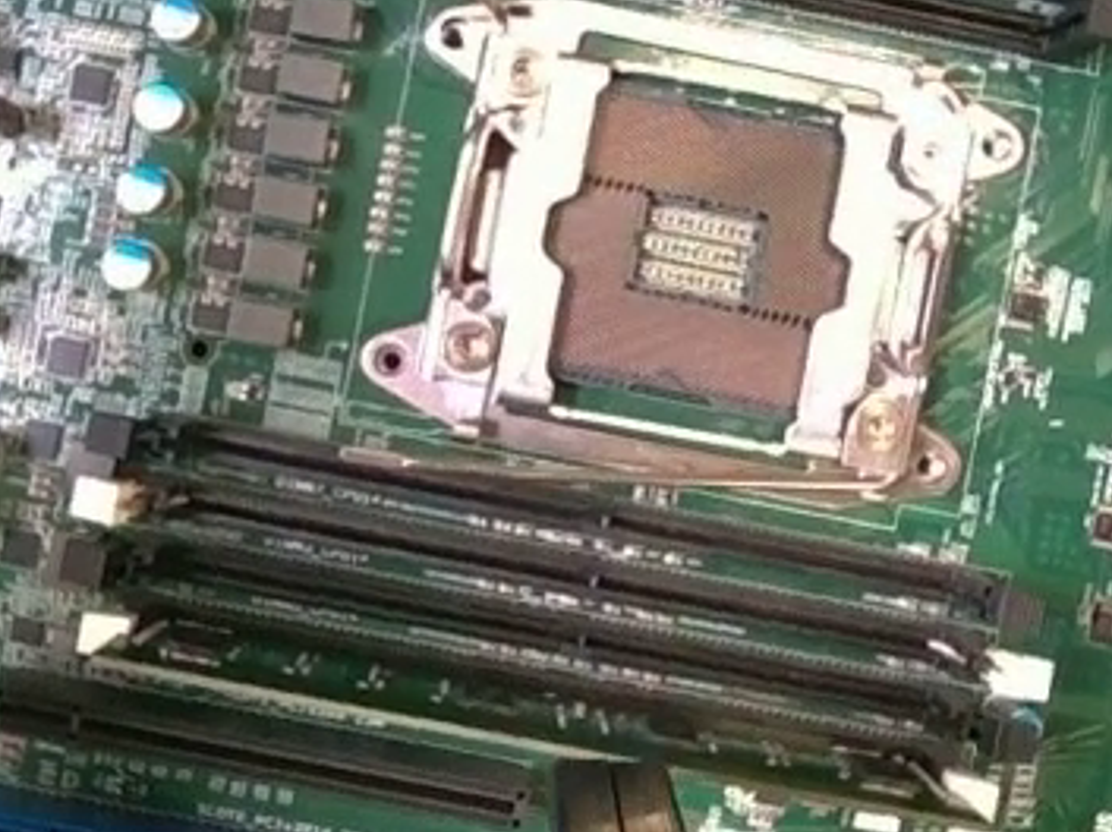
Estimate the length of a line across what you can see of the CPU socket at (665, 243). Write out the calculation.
Actual size ≈ 8.4 cm
Opposite edges: (451, 200), (939, 299)
Size in the image = √((939 − 451)² + (299 − 200)²) = 498 px
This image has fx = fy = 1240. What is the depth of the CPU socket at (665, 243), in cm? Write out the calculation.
Distance from the camera = focal length × actual size ÷ size in the image = 1240 × 8.4 ÷ 498 = 20.9 cm
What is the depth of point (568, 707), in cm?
20.5
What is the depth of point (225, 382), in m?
0.211
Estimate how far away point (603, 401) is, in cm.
21.0
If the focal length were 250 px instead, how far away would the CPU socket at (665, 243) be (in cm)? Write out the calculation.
Distance from the camera = focal length × actual size ÷ size in the image = 250 × 8.4 ÷ 498 = 4.2 cm
